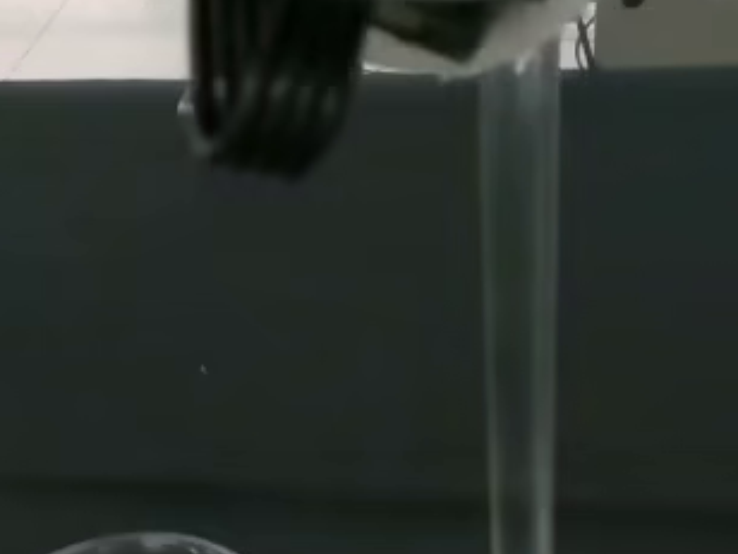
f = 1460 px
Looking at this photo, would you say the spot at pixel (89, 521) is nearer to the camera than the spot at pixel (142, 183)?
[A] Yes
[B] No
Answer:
A
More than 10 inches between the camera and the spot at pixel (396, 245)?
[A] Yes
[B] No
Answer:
A
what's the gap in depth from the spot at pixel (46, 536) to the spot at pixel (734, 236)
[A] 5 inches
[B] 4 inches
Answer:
A
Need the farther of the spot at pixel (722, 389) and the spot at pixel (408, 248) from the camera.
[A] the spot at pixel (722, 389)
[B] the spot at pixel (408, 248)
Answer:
B
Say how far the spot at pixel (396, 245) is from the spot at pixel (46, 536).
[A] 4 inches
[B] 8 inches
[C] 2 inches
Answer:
B
